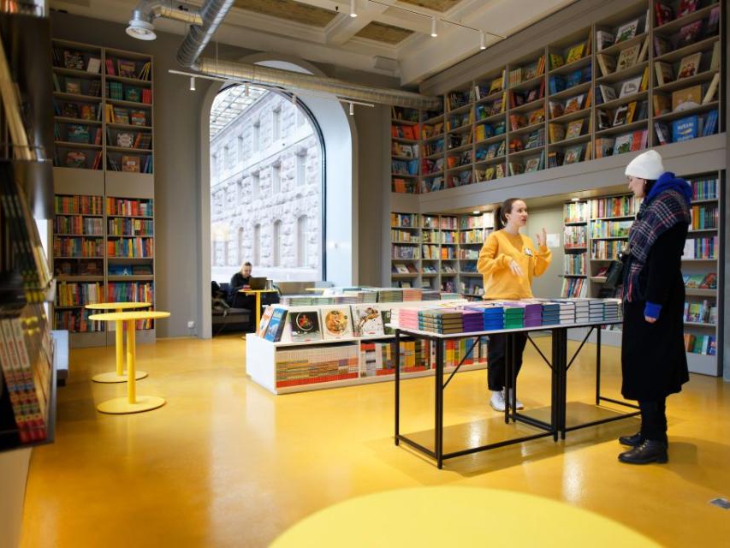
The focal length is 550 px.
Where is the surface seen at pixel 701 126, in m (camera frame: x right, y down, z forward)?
(3.74, -1.64, 6.08)

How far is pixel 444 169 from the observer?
390 inches

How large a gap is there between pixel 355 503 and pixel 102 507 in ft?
7.36

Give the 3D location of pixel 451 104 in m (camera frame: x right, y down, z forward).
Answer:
(1.55, -3.02, 9.86)

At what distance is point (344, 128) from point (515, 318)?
23.9 feet

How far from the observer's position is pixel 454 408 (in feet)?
14.9

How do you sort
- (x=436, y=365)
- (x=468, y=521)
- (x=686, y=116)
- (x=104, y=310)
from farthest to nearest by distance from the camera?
(x=104, y=310) → (x=686, y=116) → (x=436, y=365) → (x=468, y=521)

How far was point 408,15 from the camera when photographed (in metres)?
8.52

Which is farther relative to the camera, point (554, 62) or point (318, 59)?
point (318, 59)

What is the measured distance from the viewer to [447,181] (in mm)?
9879

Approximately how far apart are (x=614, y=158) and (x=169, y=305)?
661 centimetres

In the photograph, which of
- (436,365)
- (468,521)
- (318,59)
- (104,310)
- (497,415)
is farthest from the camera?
(318,59)

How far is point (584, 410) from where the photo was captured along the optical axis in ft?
14.6

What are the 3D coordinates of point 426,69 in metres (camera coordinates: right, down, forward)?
(1.08, -3.57, 9.66)

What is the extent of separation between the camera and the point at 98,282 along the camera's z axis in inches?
312

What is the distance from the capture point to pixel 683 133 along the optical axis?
6.25m

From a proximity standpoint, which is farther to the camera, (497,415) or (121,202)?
(121,202)

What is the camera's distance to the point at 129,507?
2.75 m

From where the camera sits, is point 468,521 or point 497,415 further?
point 497,415

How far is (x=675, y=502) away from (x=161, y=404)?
3755mm

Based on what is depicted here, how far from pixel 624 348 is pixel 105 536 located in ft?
9.69

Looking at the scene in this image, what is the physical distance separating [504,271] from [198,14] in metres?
5.29

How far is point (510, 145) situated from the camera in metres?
8.57
